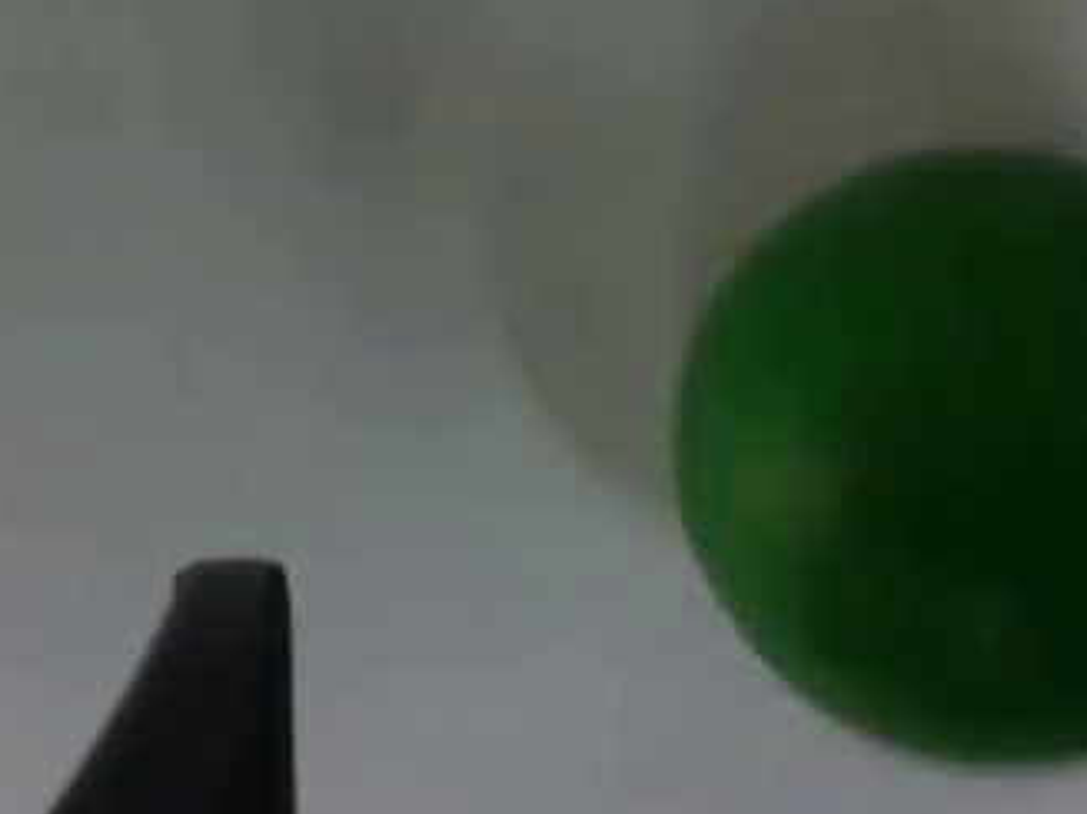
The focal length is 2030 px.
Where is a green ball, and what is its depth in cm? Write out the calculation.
Location: (998, 443)
Opposite edges: (992, 151), (992, 762)
Span in pixels = 762 - 151 = 611 px
Physical span ~ 4.3 cm
Depth = focal length * physical span / span in pixels = 2030 * 4.3 / 611 = 14.3 cm
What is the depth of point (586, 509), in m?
0.174
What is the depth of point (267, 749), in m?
0.111
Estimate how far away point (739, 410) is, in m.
0.146
